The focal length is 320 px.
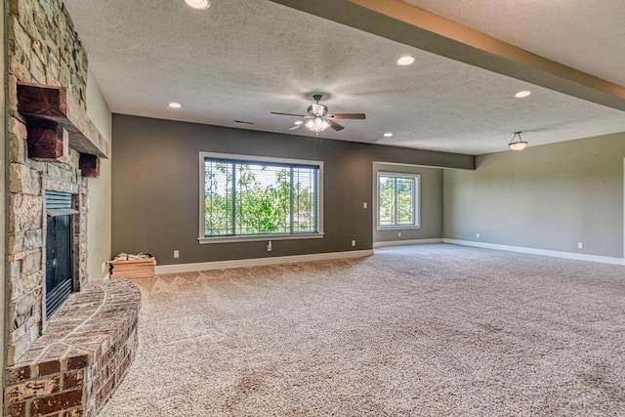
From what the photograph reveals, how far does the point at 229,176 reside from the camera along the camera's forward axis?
6023 mm

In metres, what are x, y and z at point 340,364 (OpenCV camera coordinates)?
(0.21, 1.16, 2.38)

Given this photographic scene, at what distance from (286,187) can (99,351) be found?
4.99 metres

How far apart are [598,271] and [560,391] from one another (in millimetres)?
5245

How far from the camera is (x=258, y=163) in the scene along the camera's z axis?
247 inches

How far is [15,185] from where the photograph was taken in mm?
1617

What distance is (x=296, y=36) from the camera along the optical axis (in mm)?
2775

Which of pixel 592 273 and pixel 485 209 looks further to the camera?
pixel 485 209

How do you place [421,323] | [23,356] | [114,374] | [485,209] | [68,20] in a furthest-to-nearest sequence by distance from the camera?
1. [485,209]
2. [421,323]
3. [68,20]
4. [114,374]
5. [23,356]

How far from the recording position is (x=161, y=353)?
256 cm

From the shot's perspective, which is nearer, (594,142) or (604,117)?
(604,117)

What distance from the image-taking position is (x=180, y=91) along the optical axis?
412 cm

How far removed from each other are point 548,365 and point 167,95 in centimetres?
496

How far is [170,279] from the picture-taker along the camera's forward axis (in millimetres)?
5027

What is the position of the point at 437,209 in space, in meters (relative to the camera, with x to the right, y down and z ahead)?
(4.12, 0.03, 10.47)

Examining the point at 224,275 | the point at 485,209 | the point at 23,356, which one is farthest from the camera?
the point at 485,209

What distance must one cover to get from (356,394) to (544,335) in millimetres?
2063

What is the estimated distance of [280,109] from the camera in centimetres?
490

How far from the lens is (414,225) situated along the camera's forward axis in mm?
10133

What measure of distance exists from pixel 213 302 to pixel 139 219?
7.83 feet

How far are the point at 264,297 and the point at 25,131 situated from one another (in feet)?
9.85

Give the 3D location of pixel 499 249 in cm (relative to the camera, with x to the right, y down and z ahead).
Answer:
(505, 111, 860)
